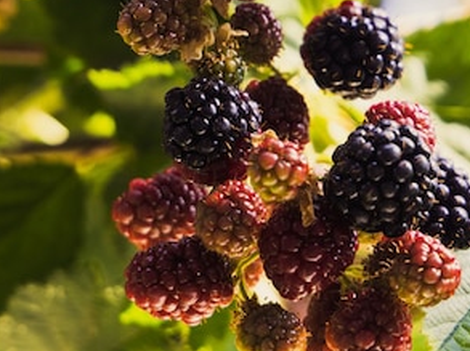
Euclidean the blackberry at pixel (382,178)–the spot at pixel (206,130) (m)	0.031
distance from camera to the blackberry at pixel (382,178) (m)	0.314
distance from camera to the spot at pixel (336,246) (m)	0.325
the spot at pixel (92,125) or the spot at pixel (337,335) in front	spot at pixel (337,335)
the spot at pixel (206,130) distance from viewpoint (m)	0.321
